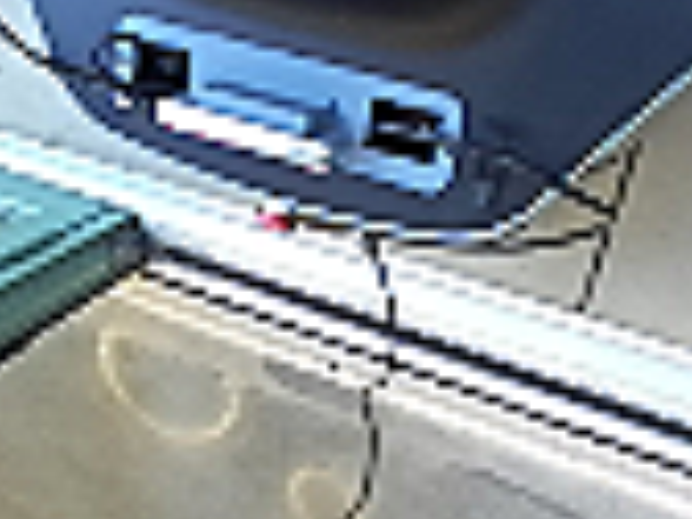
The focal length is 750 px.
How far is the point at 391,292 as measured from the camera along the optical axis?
33.91 inches

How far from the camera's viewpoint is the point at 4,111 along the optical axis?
1225mm

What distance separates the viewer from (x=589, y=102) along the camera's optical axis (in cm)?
37.1

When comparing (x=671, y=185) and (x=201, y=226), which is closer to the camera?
(x=671, y=185)

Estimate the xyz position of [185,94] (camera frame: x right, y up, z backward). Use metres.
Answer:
(-0.098, 0.101, -0.475)

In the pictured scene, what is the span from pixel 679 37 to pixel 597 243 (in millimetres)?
403

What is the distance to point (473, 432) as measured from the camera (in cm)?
88.5

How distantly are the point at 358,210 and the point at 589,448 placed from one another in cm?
51.4

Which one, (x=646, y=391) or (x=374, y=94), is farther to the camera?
(x=646, y=391)

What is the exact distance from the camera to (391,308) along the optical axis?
0.870m

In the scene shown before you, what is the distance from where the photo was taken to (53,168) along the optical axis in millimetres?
1177

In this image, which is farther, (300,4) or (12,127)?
(12,127)

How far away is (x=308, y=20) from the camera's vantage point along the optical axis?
1.398 ft

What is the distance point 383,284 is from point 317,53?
0.467m

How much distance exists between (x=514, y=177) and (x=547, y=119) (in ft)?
0.115

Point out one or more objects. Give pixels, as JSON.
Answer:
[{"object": "thin dark cable", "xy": [374, 432]}]

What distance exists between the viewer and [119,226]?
3.514 ft

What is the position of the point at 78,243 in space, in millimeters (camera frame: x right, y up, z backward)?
(-348, 20, -1012)
